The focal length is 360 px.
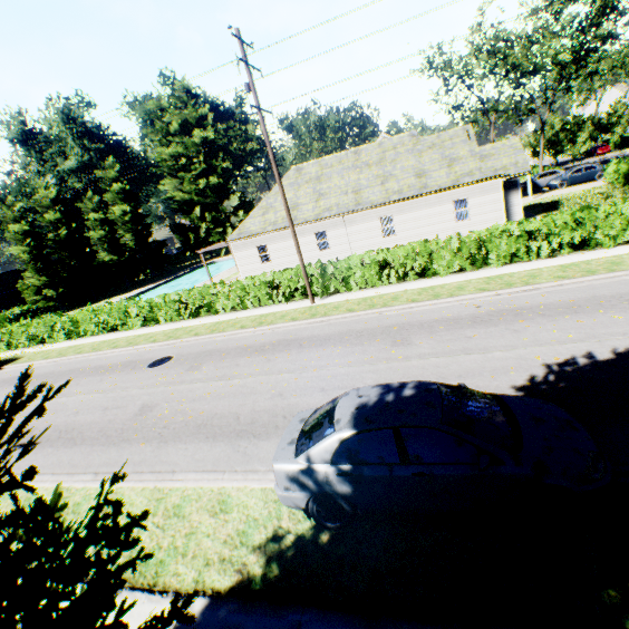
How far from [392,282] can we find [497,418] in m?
13.0

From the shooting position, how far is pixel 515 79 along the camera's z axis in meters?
33.4

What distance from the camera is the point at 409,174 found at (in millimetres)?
24828

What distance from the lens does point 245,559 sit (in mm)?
5644

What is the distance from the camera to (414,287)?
632 inches

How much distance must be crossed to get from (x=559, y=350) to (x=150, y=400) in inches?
486

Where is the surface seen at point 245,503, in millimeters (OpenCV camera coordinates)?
(-1245, 3469, 6713)

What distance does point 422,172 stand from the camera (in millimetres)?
24481

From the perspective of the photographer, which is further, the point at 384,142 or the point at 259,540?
the point at 384,142

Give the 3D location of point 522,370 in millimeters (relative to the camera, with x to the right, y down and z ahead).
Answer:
(4926, 1326, 8264)

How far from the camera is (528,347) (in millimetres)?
9123

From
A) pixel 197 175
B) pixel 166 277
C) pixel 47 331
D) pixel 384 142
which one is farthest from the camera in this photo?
pixel 197 175

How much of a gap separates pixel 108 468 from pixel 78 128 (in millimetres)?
62480

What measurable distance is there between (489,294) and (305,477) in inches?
416

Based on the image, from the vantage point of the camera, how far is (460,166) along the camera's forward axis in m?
23.4

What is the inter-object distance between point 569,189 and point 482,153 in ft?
45.9

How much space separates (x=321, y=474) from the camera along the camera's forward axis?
543 centimetres

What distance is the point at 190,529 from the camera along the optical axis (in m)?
6.52

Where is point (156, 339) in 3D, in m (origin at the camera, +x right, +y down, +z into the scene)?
(-8.26, 1.30, 19.19)

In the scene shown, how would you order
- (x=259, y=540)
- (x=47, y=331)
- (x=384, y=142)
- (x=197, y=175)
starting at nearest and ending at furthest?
(x=259, y=540)
(x=47, y=331)
(x=384, y=142)
(x=197, y=175)

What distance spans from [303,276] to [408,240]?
11.2m

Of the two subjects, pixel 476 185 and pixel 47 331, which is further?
pixel 47 331

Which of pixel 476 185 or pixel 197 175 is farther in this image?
pixel 197 175
